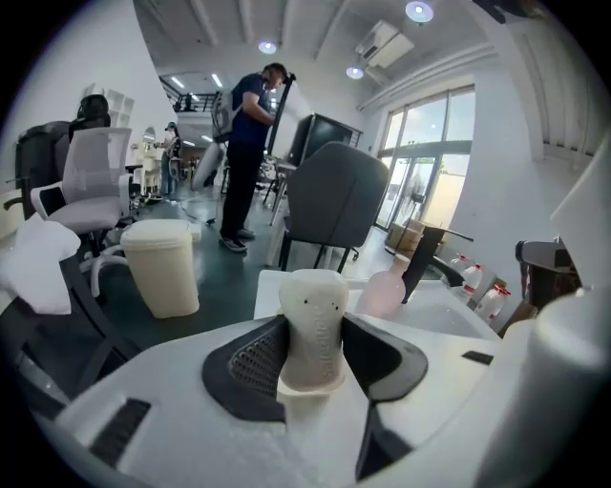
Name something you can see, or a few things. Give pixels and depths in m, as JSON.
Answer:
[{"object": "pink bottle", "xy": [387, 291], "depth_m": 0.234}, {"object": "dark chair", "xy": [335, 205], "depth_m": 0.560}, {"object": "soap", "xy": [313, 325], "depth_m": 0.082}]

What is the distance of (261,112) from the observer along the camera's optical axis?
0.692 m

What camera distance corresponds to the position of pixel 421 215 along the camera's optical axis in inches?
112.56

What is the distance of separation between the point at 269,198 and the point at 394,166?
12.688 ft

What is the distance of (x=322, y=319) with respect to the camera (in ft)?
0.269

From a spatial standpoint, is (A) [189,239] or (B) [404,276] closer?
(B) [404,276]

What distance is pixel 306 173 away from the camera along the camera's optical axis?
19.25 inches

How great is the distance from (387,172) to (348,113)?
6.151 meters

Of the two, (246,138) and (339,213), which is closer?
(339,213)

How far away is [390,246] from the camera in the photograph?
8.805 ft

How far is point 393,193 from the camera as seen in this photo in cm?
379.6

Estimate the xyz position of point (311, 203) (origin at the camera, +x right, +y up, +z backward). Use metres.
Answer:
(0.006, 0.157, -0.545)

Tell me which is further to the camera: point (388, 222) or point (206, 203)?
point (388, 222)

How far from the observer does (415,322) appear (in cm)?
23.7

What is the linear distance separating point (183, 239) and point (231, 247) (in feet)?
2.396

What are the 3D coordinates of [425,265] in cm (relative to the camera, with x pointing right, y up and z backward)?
(23.2, -4.3, -24.5)

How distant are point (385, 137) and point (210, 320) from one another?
20.616 ft

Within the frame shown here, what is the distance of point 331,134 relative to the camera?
3.220ft
